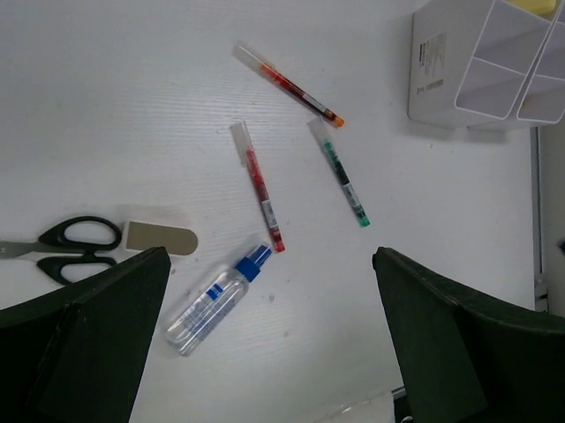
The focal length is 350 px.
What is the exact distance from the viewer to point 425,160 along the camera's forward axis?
1.501 feet

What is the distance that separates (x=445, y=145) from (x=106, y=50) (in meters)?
0.42

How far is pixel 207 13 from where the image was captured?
333 mm

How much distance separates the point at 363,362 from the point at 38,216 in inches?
15.10

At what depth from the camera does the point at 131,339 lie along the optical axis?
0.11m

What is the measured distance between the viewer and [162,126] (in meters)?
0.32

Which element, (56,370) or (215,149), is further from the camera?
(215,149)

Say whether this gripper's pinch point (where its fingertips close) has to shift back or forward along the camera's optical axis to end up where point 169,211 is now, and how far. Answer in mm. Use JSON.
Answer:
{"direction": "forward", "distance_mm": 178}

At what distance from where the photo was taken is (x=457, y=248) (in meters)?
0.49

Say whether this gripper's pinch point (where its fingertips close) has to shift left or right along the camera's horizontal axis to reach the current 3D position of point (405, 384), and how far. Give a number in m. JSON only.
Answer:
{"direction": "right", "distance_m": 0.047}

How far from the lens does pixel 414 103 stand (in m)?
0.43

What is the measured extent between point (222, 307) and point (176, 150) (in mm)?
155

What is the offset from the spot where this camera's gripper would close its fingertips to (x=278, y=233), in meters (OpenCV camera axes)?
(-0.001, 0.002, 0.216)

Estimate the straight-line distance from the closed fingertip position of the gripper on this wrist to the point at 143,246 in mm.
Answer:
181

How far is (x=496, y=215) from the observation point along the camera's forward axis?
0.52m

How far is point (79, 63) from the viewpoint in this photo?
0.29 m

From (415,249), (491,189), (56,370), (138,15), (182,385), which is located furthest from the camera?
(491,189)

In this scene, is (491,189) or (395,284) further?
(491,189)

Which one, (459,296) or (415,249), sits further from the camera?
(415,249)

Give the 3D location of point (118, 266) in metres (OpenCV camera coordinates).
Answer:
(-0.056, 0.017, 0.116)

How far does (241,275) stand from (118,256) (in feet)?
0.37

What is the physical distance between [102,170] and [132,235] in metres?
0.07

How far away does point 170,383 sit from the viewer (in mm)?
335

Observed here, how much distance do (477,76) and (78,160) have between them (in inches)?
17.09

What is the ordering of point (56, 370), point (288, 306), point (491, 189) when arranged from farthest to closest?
point (491, 189) > point (288, 306) > point (56, 370)

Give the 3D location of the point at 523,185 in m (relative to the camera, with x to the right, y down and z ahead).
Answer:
(0.382, -0.050, 0.549)

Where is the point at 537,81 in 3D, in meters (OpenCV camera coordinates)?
(0.320, -0.172, 0.434)
